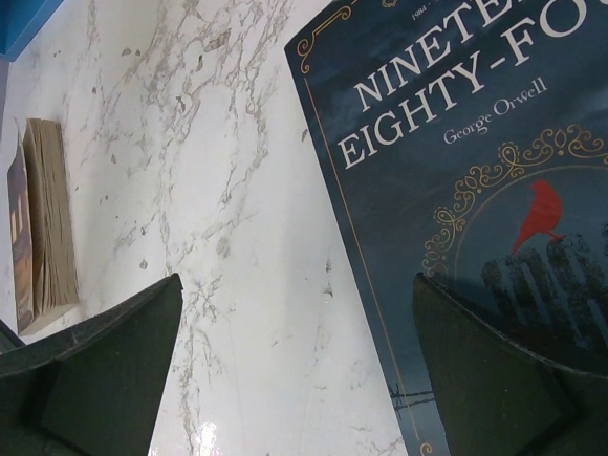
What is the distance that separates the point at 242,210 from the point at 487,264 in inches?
5.72

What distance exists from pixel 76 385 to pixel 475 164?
0.440 ft

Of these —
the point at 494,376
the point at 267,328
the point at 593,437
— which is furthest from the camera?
the point at 267,328

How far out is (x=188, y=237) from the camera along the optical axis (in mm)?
276

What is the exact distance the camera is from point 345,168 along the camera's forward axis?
18.0 cm

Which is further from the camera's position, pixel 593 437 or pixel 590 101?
pixel 590 101

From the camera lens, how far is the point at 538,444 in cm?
7.2

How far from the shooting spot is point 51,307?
369mm

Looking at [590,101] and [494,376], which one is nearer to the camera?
[494,376]

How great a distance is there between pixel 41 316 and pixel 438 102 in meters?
0.403

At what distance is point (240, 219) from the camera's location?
0.244m

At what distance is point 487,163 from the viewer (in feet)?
0.462

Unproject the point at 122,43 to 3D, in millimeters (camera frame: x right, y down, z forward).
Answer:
(-159, -161, 355)

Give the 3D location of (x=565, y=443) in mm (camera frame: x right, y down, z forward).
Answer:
(42, 35, 65)

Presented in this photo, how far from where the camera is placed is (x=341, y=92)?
0.598 ft

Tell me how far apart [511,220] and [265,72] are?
0.163m

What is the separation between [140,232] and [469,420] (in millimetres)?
274

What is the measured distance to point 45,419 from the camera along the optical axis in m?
0.070

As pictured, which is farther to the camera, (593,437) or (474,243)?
(474,243)

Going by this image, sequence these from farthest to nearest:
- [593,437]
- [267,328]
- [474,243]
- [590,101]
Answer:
[267,328] → [474,243] → [590,101] → [593,437]

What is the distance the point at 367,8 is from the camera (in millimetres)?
175

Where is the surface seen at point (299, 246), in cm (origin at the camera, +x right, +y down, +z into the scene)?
(-0.2, 1.0, 21.4)

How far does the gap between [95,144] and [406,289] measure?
0.332m
